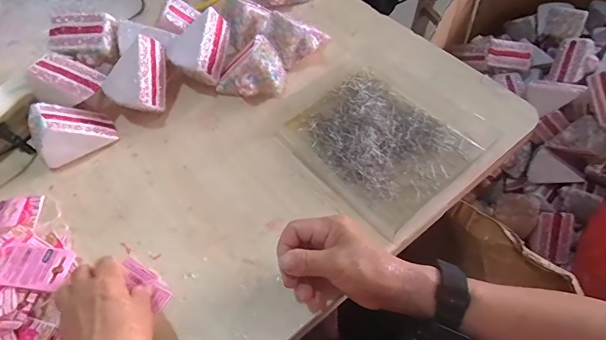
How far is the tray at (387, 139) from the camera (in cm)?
50.0
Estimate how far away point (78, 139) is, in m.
0.485
